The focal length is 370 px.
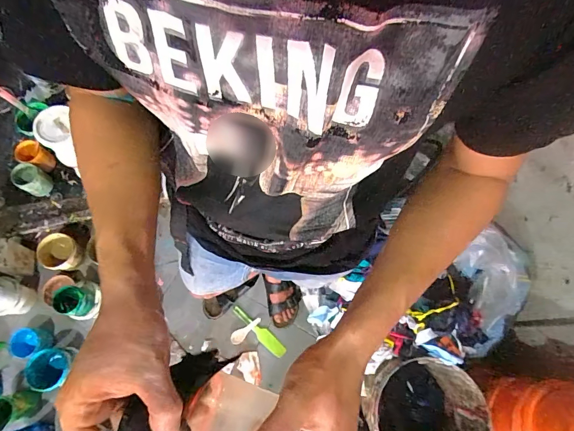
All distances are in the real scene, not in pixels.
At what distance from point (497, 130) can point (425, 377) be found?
1.11 metres

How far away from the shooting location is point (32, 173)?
1264 millimetres

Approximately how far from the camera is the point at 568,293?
39.63 inches

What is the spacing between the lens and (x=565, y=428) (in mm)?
746

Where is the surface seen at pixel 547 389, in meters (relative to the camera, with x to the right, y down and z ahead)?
(0.603, 0.402, 0.859)

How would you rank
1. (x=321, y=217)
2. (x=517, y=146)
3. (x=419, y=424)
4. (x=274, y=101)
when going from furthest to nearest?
(x=419, y=424) > (x=321, y=217) > (x=517, y=146) > (x=274, y=101)

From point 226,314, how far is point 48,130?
31.88 inches

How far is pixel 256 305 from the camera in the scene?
1366 millimetres

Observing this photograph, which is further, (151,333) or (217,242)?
(217,242)

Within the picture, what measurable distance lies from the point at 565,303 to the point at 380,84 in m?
1.10

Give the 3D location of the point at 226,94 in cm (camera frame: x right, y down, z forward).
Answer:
(-4.2, -8.4, 25.7)

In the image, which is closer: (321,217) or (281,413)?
(281,413)

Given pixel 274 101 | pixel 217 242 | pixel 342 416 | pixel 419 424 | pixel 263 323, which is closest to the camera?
pixel 274 101

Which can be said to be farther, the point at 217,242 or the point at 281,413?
the point at 217,242

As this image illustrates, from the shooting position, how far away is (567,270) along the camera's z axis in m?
1.01

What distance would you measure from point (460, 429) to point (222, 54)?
3.847 ft

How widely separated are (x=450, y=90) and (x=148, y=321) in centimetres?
27.0

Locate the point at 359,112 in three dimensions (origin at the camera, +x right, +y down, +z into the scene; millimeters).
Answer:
(48, -67, 242)

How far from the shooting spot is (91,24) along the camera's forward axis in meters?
0.25

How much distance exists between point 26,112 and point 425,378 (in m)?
1.65

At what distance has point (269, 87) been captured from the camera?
242 mm

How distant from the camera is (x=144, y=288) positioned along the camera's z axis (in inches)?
12.19

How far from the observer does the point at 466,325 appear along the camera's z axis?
105.6 centimetres
